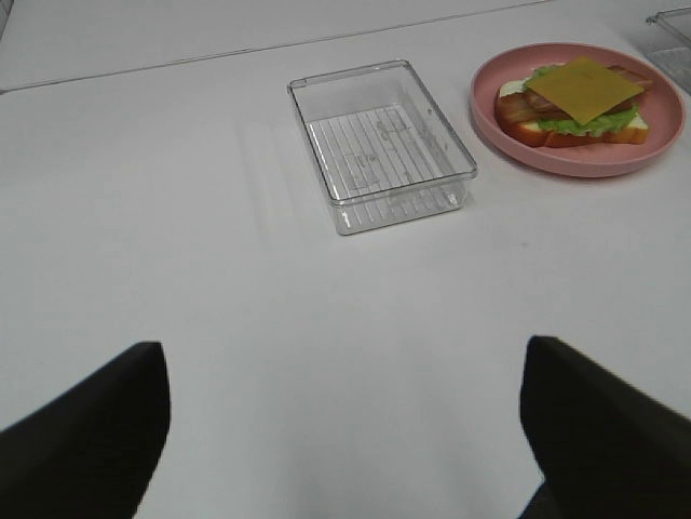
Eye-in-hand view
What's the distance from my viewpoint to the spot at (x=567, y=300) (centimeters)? ~42.5 cm.
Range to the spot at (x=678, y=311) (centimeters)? ~41.5 cm.
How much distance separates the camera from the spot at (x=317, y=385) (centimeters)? ~38.3 cm.
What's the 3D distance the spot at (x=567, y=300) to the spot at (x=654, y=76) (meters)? ~0.302 m.
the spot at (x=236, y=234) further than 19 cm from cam Yes.
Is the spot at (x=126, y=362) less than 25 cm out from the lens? Yes.
